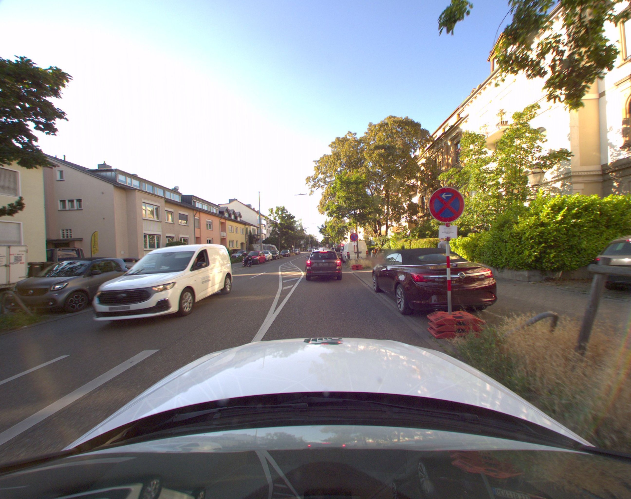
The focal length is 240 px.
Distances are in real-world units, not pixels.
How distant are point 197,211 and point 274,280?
94.7ft

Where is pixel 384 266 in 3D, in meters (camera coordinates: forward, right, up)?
(6.91, 1.89, -0.52)

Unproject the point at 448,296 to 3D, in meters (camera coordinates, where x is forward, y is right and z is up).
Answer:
(4.21, 2.28, -0.85)

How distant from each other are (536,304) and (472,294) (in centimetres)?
233

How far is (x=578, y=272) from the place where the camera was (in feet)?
26.2

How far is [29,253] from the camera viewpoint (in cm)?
1022

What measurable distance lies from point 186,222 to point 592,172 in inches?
1519

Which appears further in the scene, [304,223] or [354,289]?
[304,223]

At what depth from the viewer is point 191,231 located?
33953 millimetres

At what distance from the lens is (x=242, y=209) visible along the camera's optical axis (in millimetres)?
68036

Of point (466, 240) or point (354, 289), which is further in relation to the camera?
point (466, 240)

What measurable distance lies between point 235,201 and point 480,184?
65562mm

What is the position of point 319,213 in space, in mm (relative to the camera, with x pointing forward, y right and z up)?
(26828, -75, 3865)

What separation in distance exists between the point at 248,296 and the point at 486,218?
11.7 m

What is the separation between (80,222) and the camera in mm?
21327

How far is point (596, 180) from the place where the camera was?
1202cm

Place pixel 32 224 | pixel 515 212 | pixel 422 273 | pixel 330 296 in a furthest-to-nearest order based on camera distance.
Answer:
pixel 32 224
pixel 515 212
pixel 330 296
pixel 422 273

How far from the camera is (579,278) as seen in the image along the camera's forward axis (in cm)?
780

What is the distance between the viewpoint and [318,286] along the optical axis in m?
9.43

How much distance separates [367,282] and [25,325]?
10136 mm

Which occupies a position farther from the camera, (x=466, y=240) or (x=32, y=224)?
(x=32, y=224)

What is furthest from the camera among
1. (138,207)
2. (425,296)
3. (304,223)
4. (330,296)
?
(304,223)

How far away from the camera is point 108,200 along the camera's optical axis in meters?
21.2
